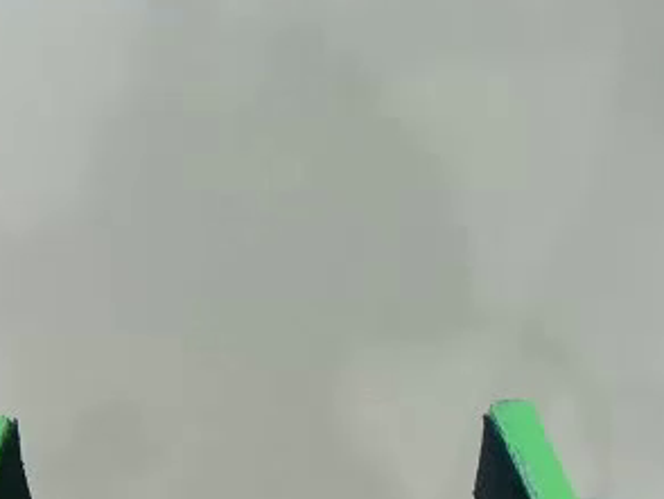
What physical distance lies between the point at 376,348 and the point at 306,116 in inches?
3.01

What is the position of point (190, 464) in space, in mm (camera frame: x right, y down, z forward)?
(-44, 68, 251)

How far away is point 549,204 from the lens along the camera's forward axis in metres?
0.255

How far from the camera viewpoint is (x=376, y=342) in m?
0.253

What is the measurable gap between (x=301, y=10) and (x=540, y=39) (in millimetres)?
80

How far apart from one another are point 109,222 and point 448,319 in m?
0.112

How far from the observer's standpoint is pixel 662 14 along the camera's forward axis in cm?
25.9

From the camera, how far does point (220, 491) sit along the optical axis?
0.822ft

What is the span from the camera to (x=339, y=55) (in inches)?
10.20

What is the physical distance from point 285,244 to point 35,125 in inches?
3.68

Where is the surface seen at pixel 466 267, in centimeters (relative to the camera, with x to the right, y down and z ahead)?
(4.2, 0.6, 25.4)

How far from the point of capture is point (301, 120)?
258 millimetres

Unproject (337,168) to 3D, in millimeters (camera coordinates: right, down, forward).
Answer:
(2, -25, 257)

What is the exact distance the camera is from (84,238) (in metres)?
0.256

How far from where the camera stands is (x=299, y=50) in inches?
10.21

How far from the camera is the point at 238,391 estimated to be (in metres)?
0.253

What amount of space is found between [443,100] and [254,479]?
5.28 inches

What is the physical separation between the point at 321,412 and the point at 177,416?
0.045m
